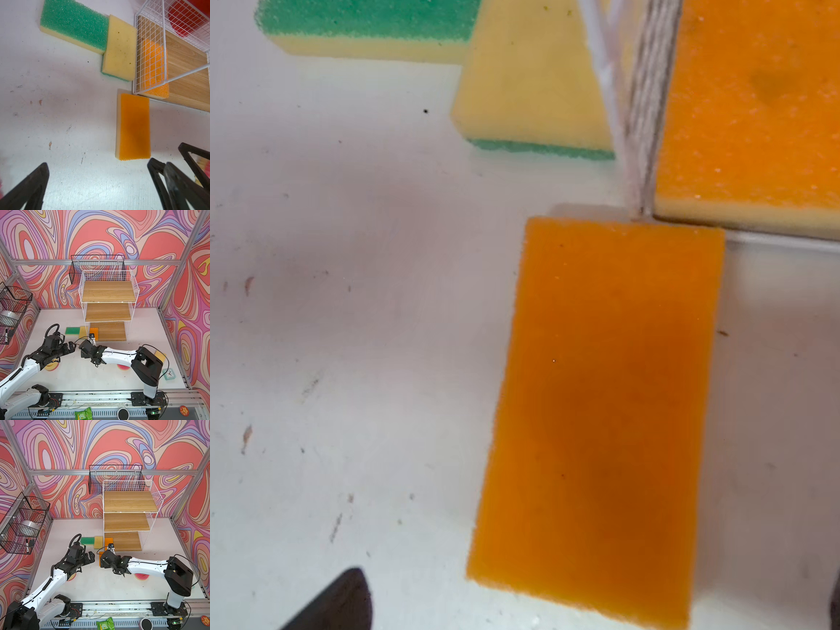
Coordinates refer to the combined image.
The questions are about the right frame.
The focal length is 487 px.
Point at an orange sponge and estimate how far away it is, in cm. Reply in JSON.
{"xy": [597, 425], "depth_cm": 15.6}
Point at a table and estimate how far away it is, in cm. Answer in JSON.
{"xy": [226, 260], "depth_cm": 22.5}
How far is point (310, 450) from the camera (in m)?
0.195
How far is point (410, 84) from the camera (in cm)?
22.7
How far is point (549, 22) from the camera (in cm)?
19.1
